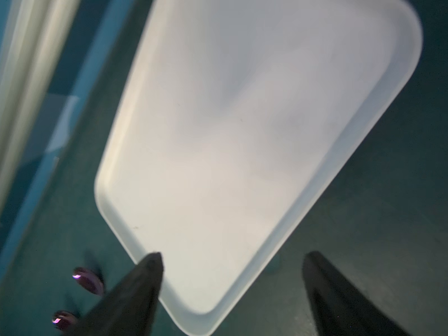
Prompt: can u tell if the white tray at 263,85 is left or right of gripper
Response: From what I can see, right.

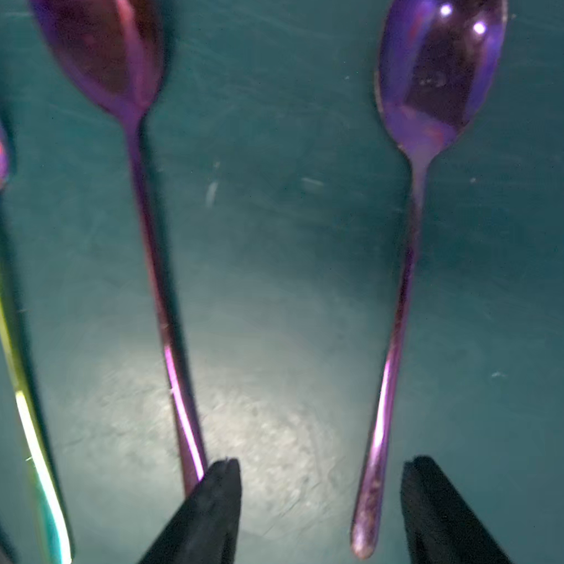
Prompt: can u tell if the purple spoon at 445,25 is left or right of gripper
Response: From what I can see, right.

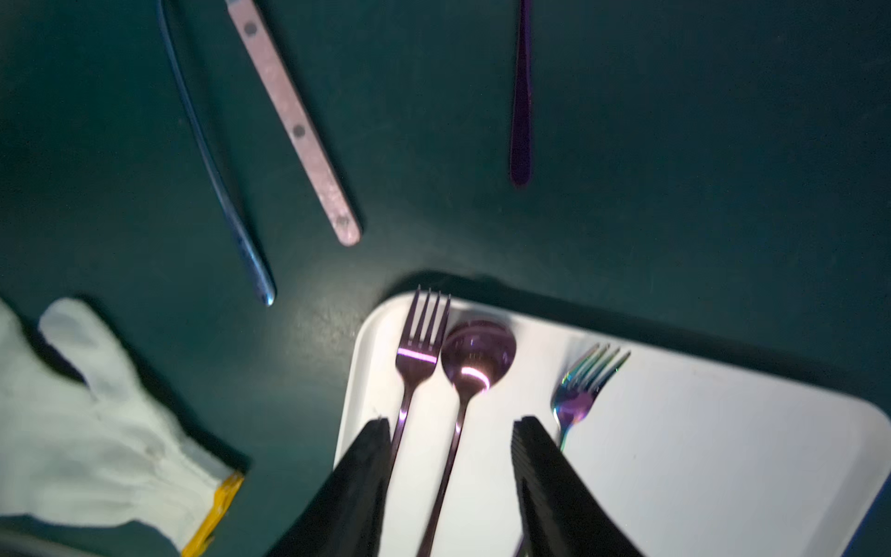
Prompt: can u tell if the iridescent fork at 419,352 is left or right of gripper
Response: From what I can see, left.

